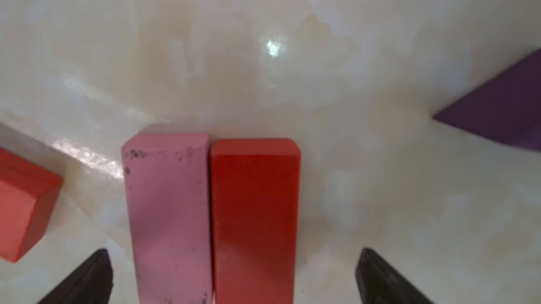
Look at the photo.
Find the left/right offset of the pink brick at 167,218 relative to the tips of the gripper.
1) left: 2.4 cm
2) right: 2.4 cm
1)

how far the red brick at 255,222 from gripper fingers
2.0 cm.

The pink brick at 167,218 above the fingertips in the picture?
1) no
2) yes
2)

